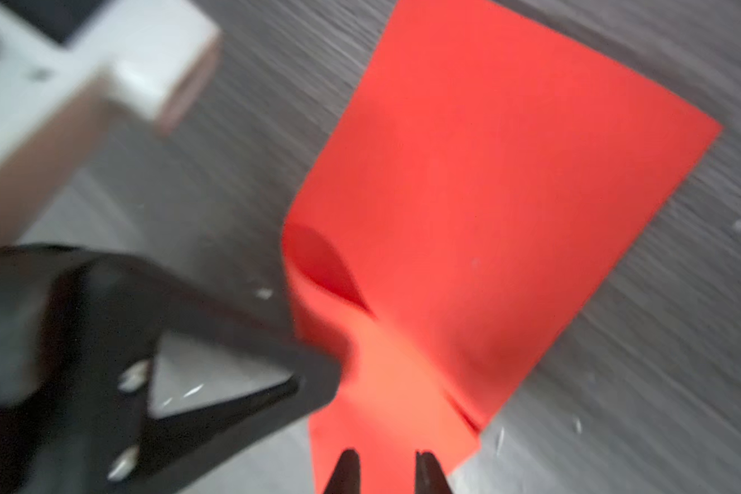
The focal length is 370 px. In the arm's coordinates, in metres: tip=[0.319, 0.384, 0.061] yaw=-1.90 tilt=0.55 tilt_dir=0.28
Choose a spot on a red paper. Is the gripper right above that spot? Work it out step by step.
Red paper: pixel (506, 156)
Spot straight below the gripper: (424, 405)
Gap right in the picture ≈ 0.028 m
Gap up in the picture ≈ 0.079 m
Picture right, in the arm's axes = (cos(yaw), sin(yaw)) = (cos(-1.90), sin(-1.90)) = (-0.323, -0.946)
Picture up, in the arm's axes = (-sin(yaw), cos(yaw)) = (0.946, -0.323)
Move = gap right × picture right + gap up × picture up = 0.028 × (-0.323, -0.946) + 0.079 × (0.946, -0.323) = (0.066, -0.052) m
Target = tip + move = (0.319, 0.384) + (0.066, -0.052) = (0.385, 0.332) m
Length of the move = √(0.066² + (-0.052)²) = 0.084 m
Lined up (within 0.02 m)? 0.084 ≥ 0.02, so no
